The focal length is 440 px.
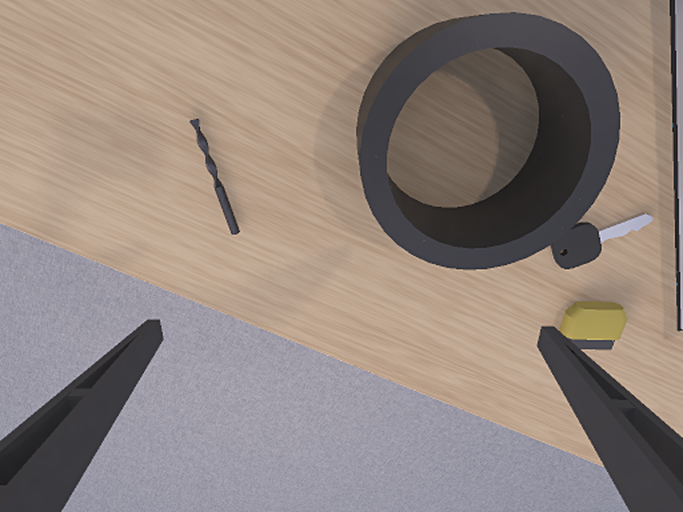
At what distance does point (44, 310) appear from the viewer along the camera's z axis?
48.77 inches

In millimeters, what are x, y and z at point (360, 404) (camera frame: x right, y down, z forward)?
(62, 478, 1402)

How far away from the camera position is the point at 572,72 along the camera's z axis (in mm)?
151

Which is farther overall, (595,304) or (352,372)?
(352,372)

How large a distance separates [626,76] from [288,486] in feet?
5.567

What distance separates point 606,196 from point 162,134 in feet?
0.731

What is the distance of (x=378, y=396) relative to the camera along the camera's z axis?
138.6 centimetres

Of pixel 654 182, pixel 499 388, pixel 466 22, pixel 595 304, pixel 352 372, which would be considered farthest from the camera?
pixel 352 372

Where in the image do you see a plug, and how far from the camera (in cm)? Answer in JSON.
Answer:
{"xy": [594, 324], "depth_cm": 24.4}

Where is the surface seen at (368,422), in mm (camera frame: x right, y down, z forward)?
(90, 548, 1437)

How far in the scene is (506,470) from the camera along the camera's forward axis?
1.543 metres

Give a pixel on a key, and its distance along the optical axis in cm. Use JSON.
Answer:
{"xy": [591, 240], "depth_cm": 22.9}

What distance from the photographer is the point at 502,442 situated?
58.21 inches

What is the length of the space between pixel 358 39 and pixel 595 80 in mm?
96

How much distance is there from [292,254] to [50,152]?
12.8 cm

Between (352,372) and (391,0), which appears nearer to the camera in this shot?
(391,0)

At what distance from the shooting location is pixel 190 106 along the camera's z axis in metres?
0.202

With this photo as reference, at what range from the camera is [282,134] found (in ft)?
0.683

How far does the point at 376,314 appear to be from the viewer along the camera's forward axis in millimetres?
255
